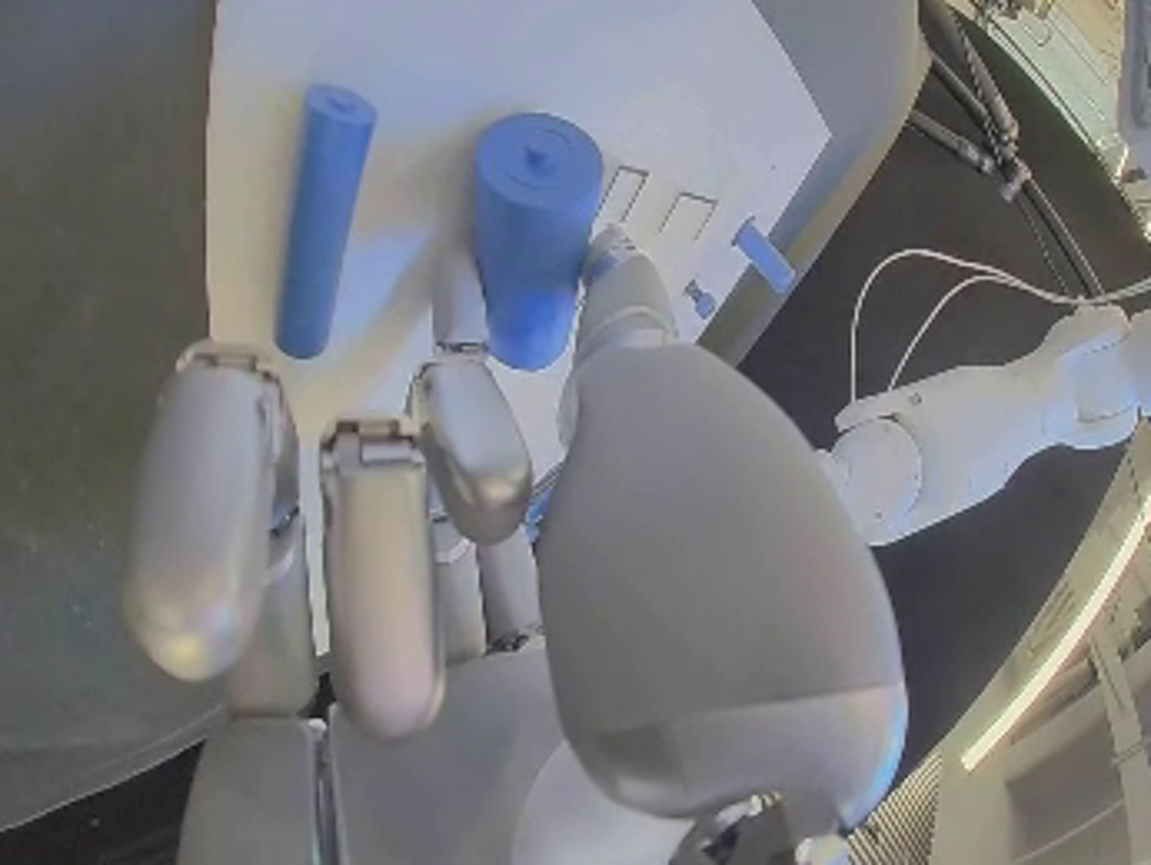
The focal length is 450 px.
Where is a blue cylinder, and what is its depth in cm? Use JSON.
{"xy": [334, 148], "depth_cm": 7.3}
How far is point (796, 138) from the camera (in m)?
0.259
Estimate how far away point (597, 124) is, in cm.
13.6
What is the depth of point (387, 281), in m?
0.121
